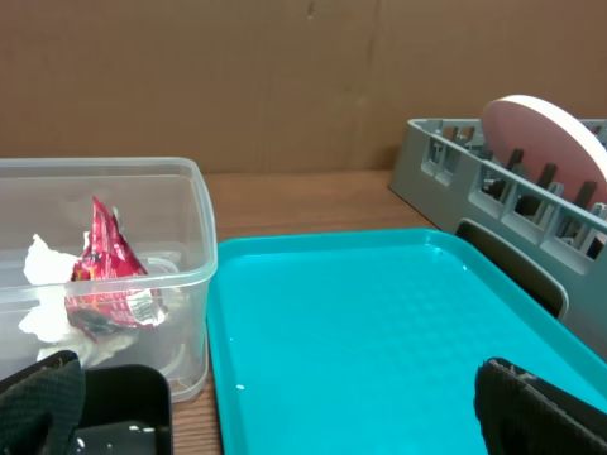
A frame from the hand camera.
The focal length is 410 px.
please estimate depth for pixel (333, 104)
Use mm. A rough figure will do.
611 mm.
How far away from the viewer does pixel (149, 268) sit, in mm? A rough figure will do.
380 mm.
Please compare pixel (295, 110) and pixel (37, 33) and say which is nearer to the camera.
Pixel (37, 33).
